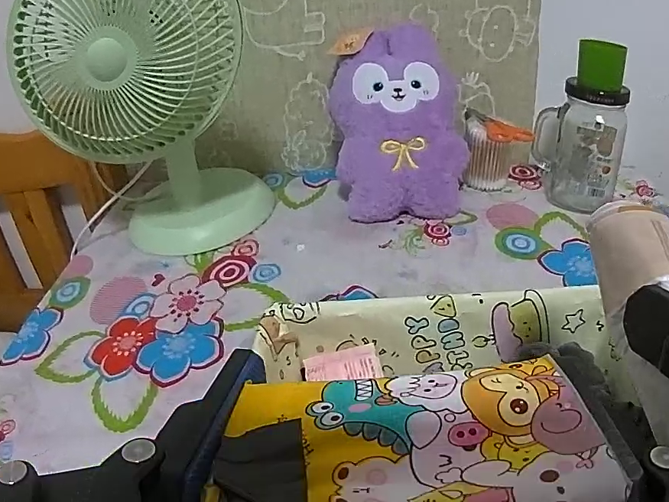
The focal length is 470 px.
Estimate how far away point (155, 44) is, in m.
0.30
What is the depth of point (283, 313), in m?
0.23
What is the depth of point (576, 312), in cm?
23.9
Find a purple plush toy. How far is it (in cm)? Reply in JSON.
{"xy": [399, 137], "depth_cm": 46.4}
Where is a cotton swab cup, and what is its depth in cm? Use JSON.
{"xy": [487, 160], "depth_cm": 53.2}
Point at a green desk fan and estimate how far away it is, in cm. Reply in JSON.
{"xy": [128, 68], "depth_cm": 30.4}
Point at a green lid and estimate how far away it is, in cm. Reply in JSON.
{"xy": [602, 66], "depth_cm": 42.8}
